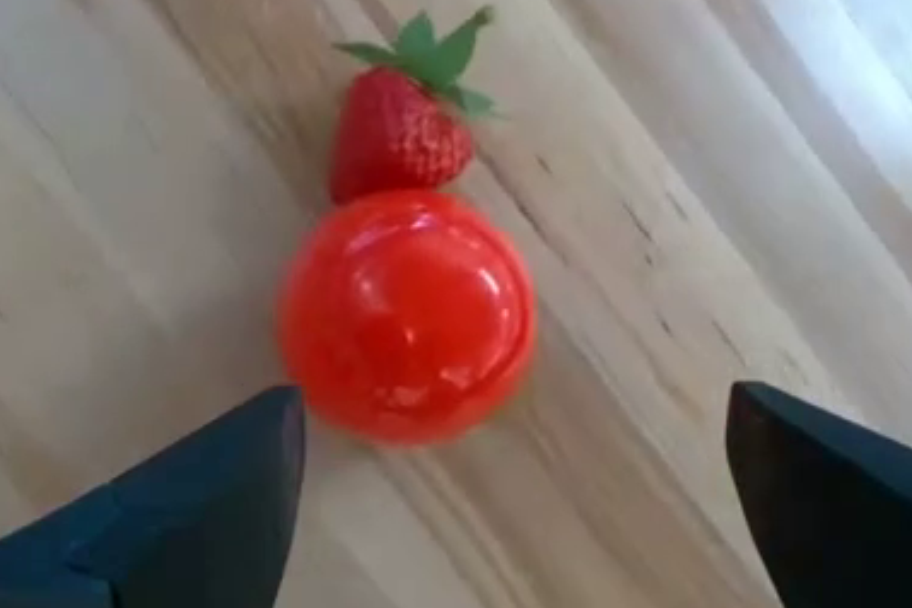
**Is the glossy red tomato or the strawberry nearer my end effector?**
the glossy red tomato

